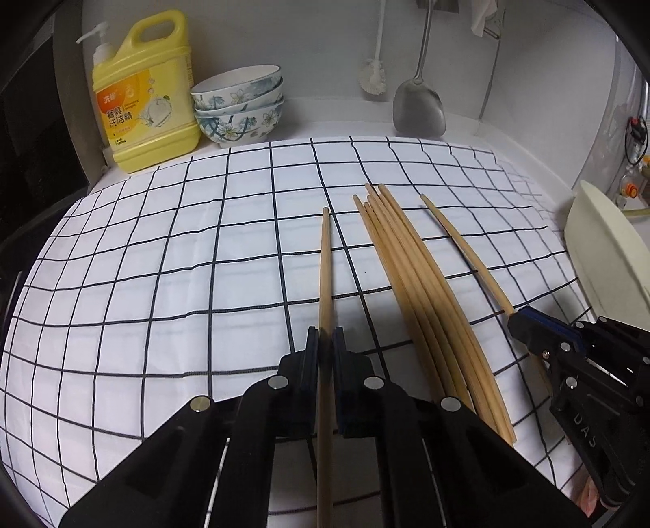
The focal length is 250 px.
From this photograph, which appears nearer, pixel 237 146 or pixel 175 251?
pixel 175 251

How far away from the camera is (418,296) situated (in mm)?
150

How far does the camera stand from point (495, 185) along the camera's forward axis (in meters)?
0.262

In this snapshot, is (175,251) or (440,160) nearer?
(175,251)

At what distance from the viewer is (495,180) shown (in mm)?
266

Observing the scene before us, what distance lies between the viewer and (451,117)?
38.0 centimetres

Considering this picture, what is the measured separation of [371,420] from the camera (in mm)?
64

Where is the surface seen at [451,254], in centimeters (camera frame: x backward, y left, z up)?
(-17.8, -10.0, 1.3)

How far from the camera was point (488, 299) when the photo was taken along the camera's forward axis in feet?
0.503

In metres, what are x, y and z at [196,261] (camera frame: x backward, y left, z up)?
(-0.162, 0.093, 0.007)

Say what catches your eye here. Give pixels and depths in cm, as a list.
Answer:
- brush (374, 77): 29.7 cm
- white checked cloth (162, 243): 17.2 cm
- steel spatula (418, 106): 27.8 cm
- single chopstick (325, 264): 16.2 cm
- yellow detergent bottle (146, 97): 18.3 cm

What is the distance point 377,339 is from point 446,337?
4.3 cm

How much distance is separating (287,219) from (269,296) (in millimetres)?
72

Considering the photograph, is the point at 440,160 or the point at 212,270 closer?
the point at 212,270

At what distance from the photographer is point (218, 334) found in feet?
0.428

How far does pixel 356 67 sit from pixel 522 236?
0.335 meters

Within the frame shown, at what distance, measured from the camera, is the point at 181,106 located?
0.715ft

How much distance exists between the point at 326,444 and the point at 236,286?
107mm
